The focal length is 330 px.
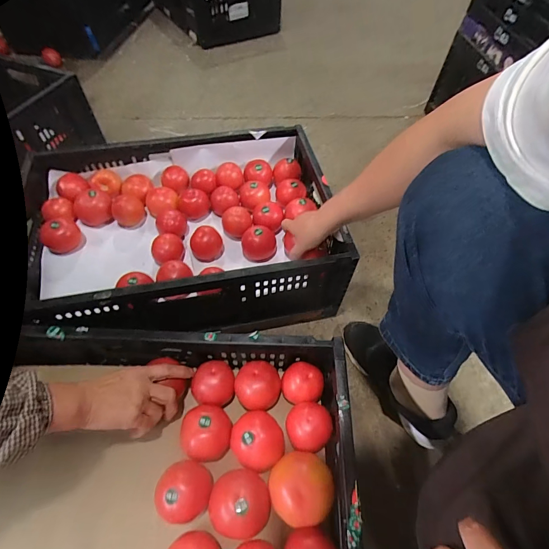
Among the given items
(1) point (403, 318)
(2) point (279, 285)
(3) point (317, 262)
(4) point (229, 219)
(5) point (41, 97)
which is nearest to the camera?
(1) point (403, 318)

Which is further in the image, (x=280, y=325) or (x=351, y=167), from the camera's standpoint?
(x=351, y=167)

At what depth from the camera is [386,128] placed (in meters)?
1.224

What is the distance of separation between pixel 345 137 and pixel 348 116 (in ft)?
0.394

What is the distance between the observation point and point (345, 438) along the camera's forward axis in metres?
0.413

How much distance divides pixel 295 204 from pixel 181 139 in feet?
0.991

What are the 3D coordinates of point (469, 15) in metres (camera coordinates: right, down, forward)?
(0.575, -0.763, 0.985)

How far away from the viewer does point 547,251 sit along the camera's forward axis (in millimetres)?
270

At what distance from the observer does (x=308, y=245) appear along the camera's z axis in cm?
59.7

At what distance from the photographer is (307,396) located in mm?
496

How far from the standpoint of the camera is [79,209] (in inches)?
28.10

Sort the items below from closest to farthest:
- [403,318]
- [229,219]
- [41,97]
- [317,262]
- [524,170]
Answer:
[524,170]
[403,318]
[317,262]
[229,219]
[41,97]

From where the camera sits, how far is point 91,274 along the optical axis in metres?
0.666

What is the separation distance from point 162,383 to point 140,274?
220 mm

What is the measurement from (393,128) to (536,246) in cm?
110.9

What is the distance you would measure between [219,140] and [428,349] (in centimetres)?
62.4

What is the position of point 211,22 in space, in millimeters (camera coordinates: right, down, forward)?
(-296, -1178, 1561)

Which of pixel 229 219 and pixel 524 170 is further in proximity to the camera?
pixel 229 219

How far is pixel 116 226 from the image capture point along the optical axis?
736mm

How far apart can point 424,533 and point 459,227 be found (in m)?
0.375

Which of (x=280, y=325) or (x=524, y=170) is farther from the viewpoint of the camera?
(x=280, y=325)

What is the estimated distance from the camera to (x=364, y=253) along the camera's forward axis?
0.869 metres

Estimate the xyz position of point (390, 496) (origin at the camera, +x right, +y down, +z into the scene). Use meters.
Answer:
(0.198, 0.378, 0.571)
